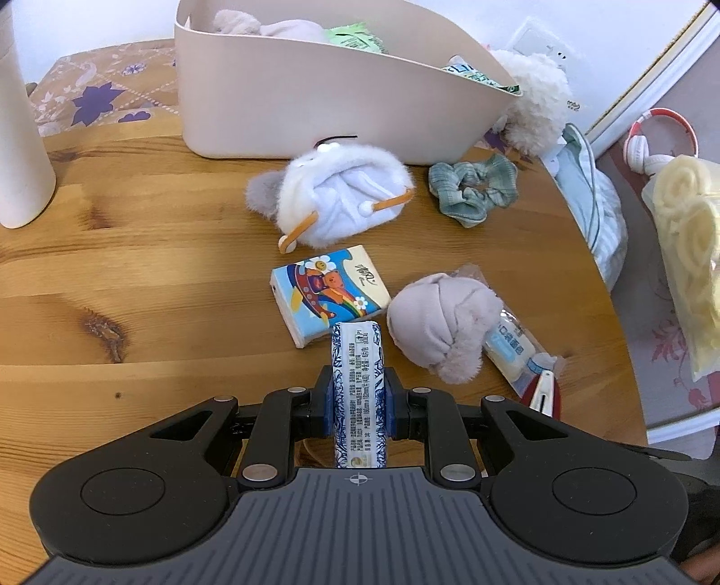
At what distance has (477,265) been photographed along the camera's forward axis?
28.2cm

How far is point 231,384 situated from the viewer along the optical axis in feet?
0.588

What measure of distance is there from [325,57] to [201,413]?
195 mm

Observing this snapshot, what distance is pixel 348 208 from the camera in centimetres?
22.4

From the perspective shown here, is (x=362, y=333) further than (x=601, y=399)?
No

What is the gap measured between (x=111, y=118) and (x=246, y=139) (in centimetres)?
17.2

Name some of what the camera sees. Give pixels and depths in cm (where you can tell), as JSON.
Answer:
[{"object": "blue-and-white tissue pack", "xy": [359, 387], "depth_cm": 12.2}, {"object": "white fluffy earmuff", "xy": [342, 198], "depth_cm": 22.1}, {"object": "white bottle", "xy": [18, 113]}, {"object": "beige bin", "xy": [315, 95], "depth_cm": 19.1}, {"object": "cartoon tissue pack", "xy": [329, 293], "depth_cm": 20.3}, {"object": "white plush toy", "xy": [536, 95], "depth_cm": 33.1}]

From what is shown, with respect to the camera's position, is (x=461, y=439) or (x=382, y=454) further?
(x=382, y=454)

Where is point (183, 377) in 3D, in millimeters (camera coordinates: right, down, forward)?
(-104, 45, 171)

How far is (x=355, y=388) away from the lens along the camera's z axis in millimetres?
122

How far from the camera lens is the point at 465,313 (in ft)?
0.595

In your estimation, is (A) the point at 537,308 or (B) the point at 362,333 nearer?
(B) the point at 362,333

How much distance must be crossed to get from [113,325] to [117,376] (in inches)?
1.29

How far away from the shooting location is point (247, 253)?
0.709 ft

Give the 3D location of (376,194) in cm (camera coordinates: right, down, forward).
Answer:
(0.9, -7.5, 23.1)

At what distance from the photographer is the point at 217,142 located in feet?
0.695

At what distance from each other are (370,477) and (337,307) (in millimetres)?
144

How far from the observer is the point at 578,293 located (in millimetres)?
332
